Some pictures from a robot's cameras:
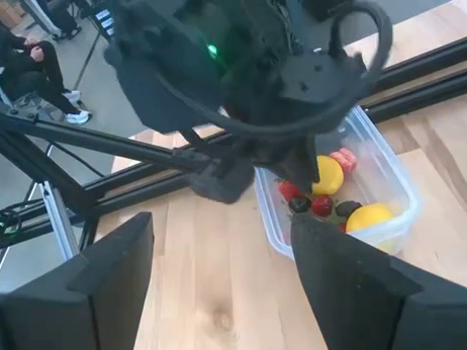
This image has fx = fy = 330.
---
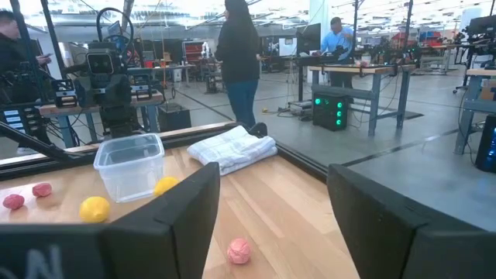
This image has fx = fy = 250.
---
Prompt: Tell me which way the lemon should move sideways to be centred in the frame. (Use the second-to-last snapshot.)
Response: left

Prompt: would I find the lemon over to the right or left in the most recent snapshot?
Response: left

